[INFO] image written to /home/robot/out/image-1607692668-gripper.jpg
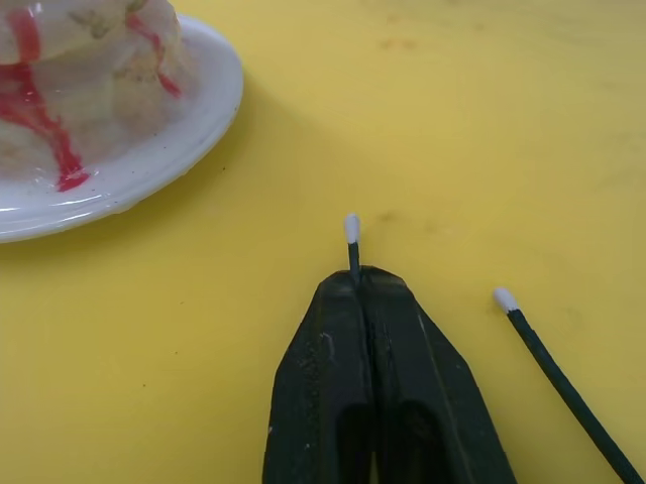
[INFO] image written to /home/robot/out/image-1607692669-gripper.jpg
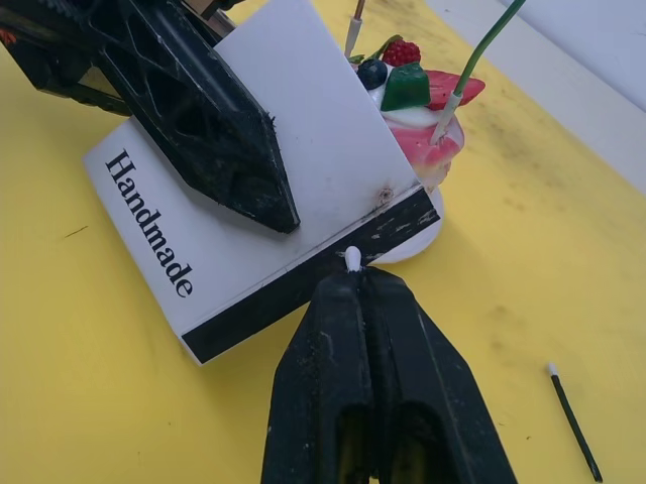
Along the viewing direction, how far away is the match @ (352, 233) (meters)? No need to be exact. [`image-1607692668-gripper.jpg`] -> 0.11 meters.
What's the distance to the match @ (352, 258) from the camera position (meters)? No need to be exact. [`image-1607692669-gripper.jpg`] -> 0.10 meters.
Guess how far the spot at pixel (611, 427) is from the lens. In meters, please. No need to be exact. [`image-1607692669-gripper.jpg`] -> 0.19 meters.
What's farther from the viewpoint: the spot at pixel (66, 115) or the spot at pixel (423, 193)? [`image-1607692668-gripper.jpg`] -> The spot at pixel (423, 193).
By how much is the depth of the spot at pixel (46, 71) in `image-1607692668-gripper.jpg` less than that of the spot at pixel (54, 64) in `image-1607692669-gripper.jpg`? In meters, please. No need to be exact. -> 0.03 meters.
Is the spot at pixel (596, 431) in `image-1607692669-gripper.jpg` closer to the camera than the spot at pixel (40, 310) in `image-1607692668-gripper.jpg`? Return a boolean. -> False
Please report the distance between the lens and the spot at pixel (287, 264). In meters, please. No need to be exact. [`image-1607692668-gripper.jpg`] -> 0.10 meters.
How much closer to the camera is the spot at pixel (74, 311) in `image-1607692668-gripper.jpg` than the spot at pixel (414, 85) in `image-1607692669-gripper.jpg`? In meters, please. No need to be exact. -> 0.08 meters.
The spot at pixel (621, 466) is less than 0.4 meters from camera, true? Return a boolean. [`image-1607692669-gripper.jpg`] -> True
